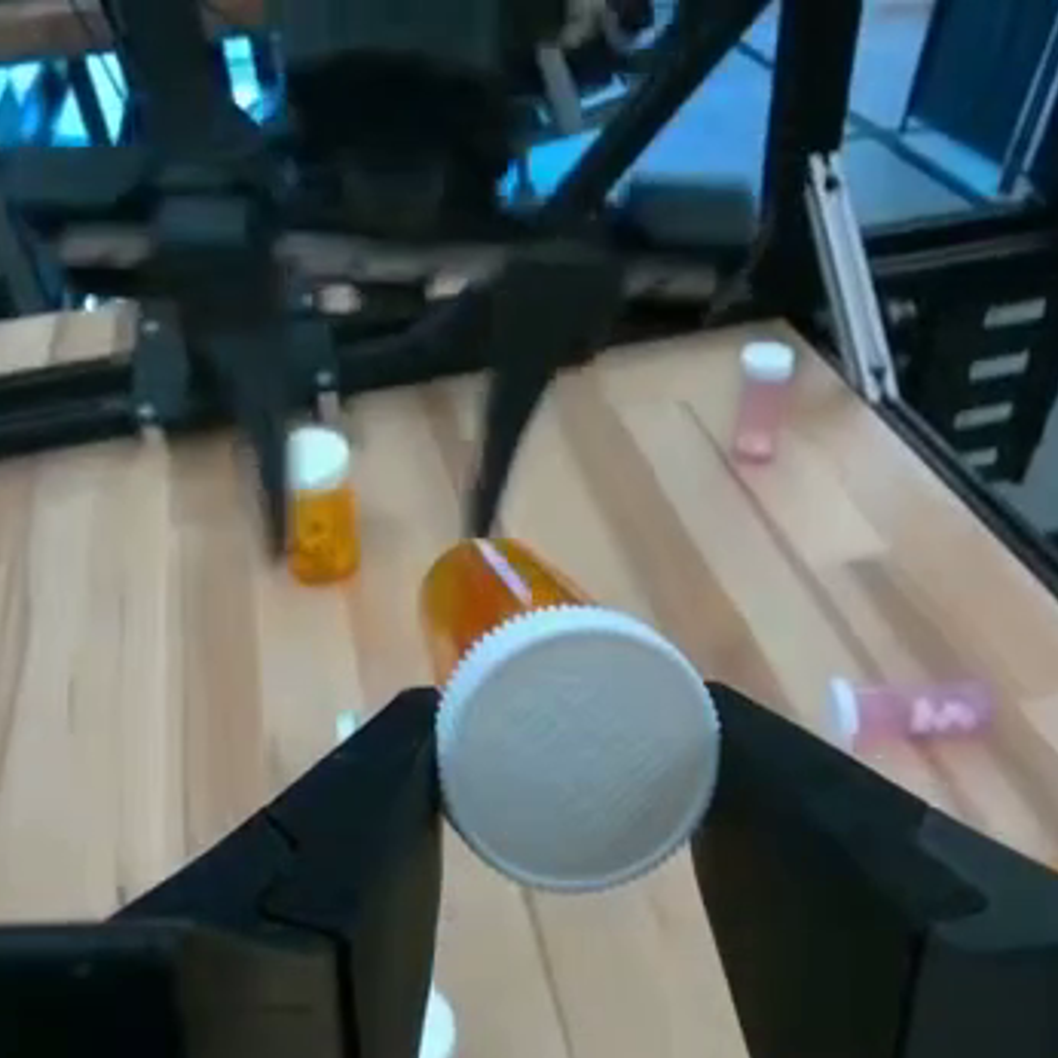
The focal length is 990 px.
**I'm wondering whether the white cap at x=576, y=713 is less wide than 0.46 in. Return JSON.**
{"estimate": false}

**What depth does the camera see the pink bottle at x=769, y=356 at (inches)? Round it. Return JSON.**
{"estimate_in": 21}

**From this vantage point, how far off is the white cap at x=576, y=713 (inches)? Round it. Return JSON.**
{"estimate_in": 4}

